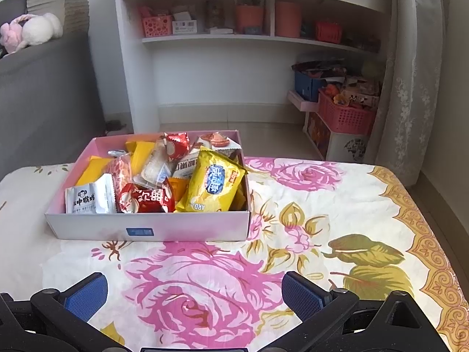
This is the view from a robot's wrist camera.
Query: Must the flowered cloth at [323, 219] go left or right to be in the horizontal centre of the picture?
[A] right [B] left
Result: [B]
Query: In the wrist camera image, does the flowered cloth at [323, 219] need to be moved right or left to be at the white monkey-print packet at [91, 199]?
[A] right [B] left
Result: [B]
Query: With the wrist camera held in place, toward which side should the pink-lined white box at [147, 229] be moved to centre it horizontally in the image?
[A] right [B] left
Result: [A]
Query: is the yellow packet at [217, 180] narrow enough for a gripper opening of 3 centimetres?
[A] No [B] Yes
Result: [A]
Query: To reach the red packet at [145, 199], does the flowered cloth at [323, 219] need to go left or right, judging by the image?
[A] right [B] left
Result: [B]
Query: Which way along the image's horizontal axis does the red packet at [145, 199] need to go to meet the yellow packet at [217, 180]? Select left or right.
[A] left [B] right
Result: [B]
